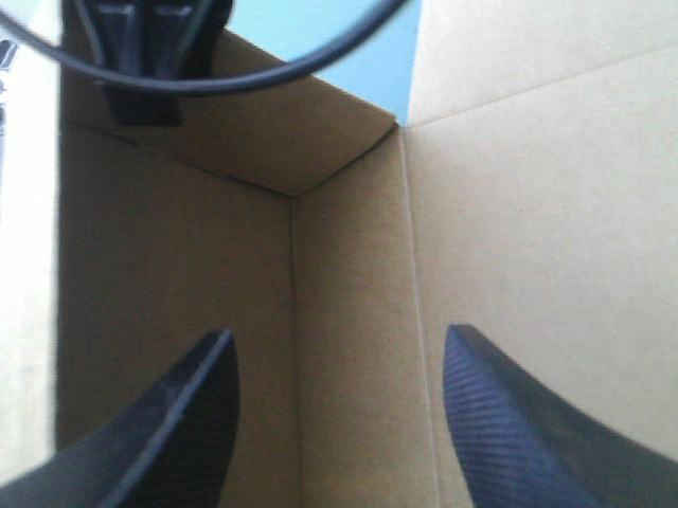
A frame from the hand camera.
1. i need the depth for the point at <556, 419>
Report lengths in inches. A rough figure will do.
3
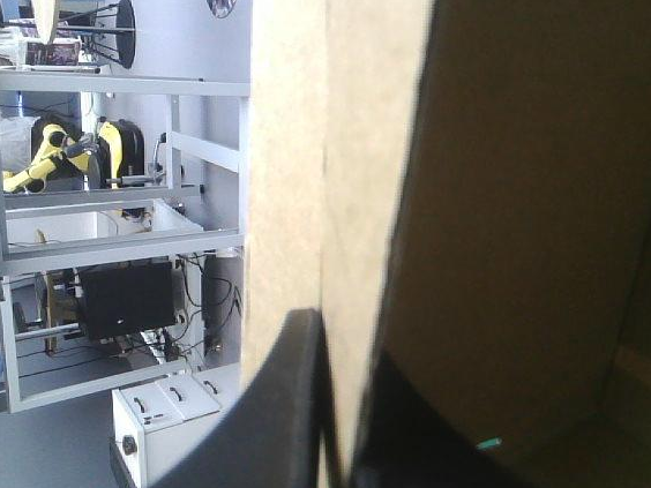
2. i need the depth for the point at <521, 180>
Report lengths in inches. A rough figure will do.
8
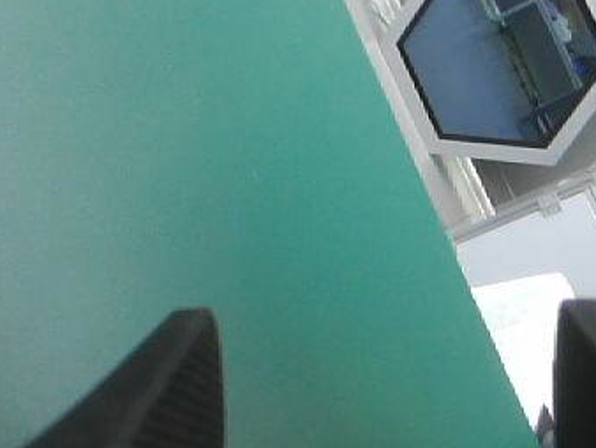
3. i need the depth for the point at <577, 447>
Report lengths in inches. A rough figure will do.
4
